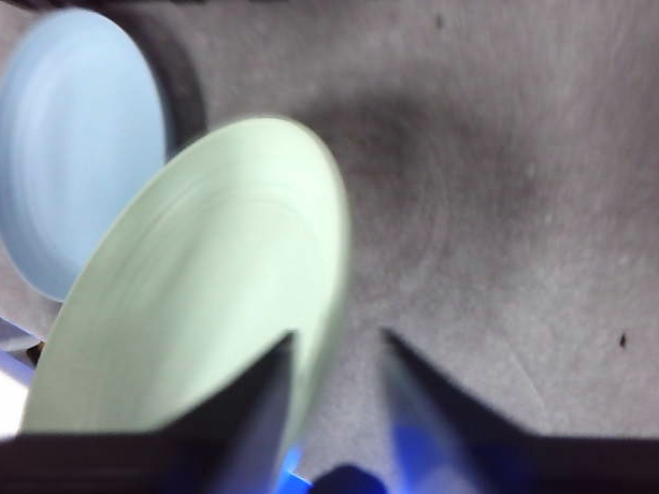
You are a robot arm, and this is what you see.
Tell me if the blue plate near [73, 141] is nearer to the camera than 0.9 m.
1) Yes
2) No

1) Yes

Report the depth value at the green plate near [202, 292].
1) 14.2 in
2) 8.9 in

2) 8.9 in

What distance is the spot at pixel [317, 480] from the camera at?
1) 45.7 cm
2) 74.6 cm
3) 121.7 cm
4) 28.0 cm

4) 28.0 cm

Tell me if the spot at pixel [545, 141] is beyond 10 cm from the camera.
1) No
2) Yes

2) Yes

